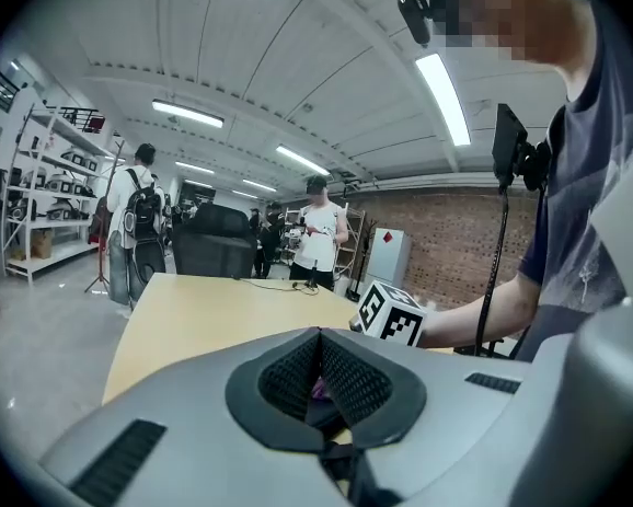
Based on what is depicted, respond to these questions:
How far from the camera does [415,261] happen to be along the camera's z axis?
2.829m

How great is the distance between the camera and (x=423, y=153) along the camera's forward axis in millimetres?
2299

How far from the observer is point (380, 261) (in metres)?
2.774

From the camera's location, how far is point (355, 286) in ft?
12.030

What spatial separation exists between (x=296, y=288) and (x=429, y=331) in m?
0.879

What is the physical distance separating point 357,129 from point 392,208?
177.8 cm

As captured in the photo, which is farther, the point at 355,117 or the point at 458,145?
the point at 355,117

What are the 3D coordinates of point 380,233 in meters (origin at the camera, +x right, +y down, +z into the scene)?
(1.145, -0.351, 2.827)

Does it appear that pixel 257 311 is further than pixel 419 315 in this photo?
Yes

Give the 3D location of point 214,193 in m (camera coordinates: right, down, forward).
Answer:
(-3.479, -2.031, 4.909)

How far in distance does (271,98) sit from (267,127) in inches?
19.80

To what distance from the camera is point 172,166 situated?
13.019ft

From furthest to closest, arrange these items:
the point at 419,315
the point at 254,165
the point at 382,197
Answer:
1. the point at 254,165
2. the point at 382,197
3. the point at 419,315

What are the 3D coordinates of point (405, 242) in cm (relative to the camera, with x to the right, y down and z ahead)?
(154.7, -18.6, 265.5)

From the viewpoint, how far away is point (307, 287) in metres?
1.087

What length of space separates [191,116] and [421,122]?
331.4 cm

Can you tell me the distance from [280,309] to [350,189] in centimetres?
386.9

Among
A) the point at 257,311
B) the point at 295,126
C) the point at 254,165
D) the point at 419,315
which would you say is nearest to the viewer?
the point at 419,315

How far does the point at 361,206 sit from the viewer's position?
395.4 cm

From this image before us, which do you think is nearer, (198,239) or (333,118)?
(198,239)

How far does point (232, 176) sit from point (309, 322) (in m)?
5.760

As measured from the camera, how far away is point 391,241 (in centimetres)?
266.1

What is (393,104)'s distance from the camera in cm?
151.1
